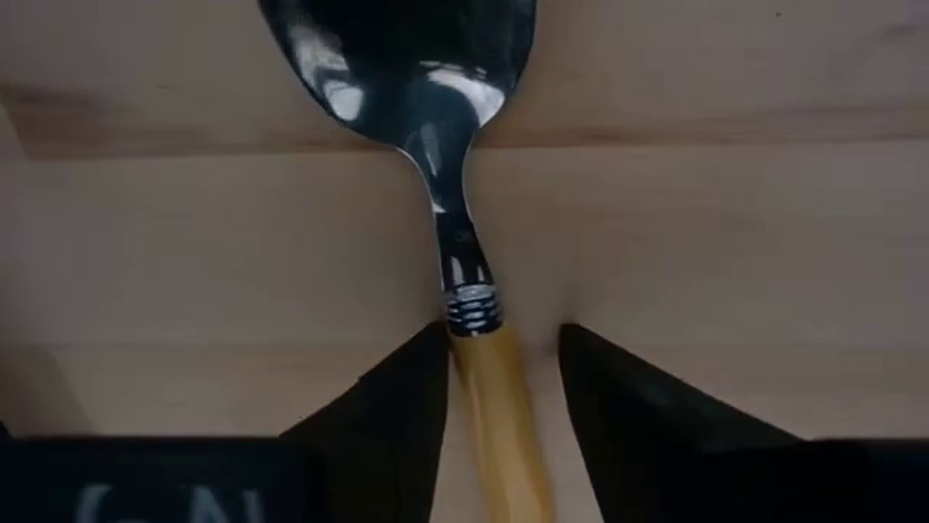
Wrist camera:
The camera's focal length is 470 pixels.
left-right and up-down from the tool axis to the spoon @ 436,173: left: 16 mm and up: 42 mm
